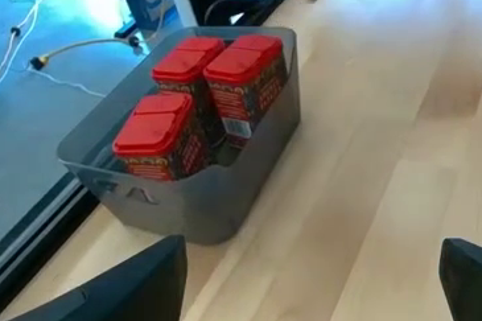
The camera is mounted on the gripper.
the pale grey plastic bin located at (197, 206) measured width: 21.4 cm.
lens-to-pale grey plastic bin located at (197, 206) distance: 29.8 cm.
